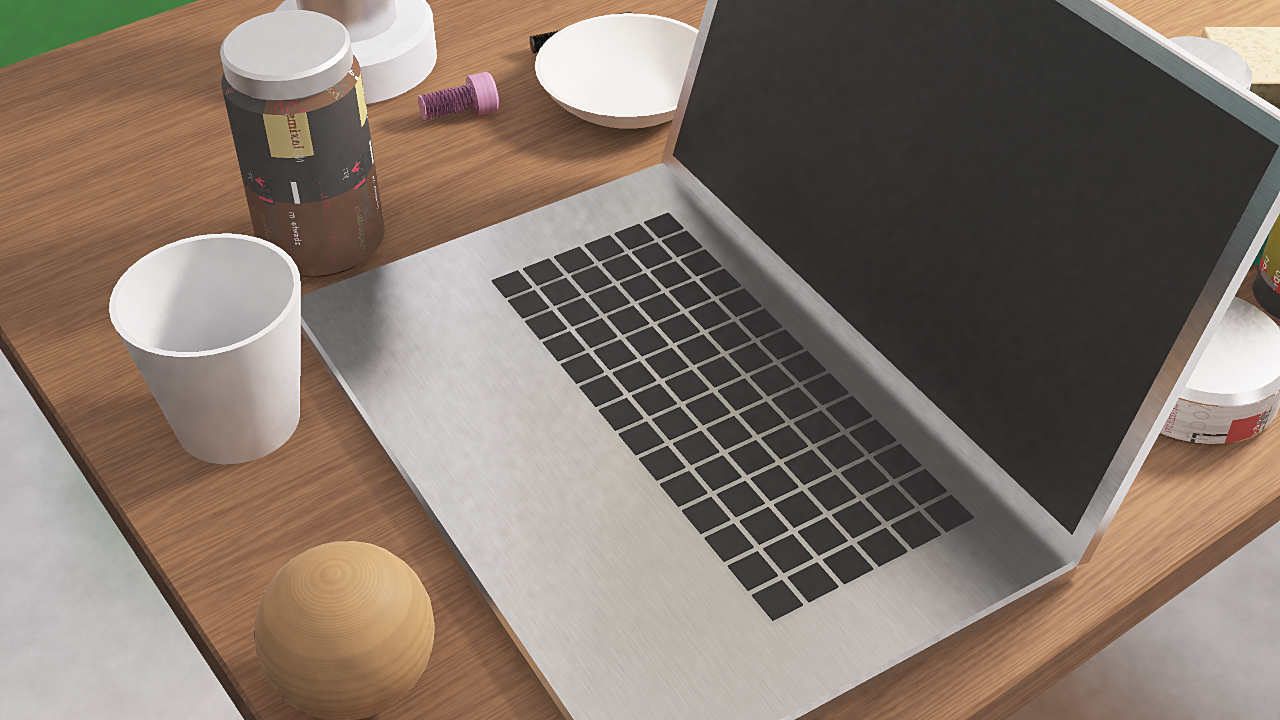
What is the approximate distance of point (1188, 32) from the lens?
1038 mm

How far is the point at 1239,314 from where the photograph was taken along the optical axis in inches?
30.89

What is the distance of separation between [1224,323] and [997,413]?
0.462ft

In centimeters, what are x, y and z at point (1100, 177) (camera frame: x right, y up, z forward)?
(19.3, 7.6, 66.2)

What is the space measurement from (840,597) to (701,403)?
0.132 m

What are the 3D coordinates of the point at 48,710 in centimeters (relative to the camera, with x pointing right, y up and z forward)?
(-56.1, -33.2, 149.9)

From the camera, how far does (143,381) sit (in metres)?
0.806

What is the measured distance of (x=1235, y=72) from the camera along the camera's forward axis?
0.763m

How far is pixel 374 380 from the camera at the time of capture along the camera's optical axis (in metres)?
0.788

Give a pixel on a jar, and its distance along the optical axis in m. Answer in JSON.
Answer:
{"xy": [303, 139], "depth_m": 0.796}

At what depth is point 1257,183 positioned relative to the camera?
0.602 m

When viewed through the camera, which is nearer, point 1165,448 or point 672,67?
point 1165,448

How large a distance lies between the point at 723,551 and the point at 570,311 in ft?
0.582

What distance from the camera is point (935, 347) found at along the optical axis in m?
0.755

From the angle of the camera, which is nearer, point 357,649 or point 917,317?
point 357,649

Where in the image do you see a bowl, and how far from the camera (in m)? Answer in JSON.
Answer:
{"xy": [618, 68], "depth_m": 1.005}

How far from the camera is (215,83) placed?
1.003 metres

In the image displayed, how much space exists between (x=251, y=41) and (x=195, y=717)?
0.884 metres

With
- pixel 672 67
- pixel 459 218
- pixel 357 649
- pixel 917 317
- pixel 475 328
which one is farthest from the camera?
pixel 672 67
